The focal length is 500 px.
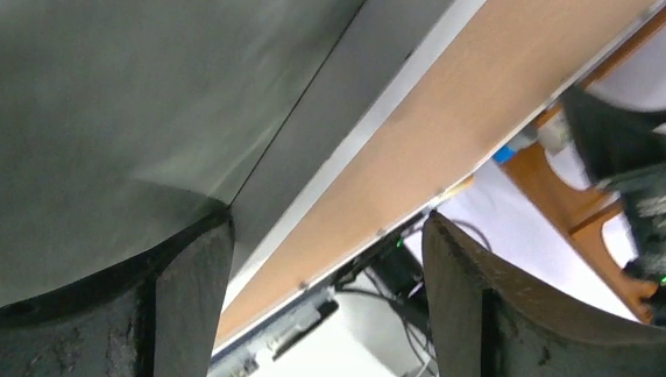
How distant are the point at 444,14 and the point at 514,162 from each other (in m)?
0.635

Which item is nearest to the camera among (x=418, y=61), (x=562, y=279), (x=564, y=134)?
(x=418, y=61)

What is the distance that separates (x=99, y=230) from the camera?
0.357ft

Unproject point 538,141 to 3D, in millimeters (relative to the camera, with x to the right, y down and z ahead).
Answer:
(286, -66, 689)

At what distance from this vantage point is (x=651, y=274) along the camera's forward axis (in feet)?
1.511

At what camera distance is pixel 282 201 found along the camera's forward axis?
134mm

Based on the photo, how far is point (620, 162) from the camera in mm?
420

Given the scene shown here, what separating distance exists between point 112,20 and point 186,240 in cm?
6.0

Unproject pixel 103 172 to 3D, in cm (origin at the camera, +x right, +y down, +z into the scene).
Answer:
(-4.1, -0.3, 9.1)

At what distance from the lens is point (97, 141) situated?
0.082 m

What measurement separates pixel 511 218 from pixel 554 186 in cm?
23.5

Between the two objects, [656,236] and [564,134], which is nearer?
[656,236]

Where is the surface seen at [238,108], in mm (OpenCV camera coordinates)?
(-20, -17, 103)

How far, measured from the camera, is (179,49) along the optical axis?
0.077 metres

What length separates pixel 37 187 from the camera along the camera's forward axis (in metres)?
0.082

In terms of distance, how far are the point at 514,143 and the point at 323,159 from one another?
54.5 centimetres

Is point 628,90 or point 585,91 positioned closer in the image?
point 585,91

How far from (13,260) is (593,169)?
1.435ft

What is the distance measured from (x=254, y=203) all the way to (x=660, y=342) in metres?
0.112

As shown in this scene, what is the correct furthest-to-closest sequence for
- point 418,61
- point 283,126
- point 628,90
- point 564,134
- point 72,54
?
1. point 628,90
2. point 564,134
3. point 283,126
4. point 418,61
5. point 72,54

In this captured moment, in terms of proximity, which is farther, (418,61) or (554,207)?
(554,207)

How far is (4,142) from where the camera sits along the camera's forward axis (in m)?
0.069

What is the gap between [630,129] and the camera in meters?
0.410
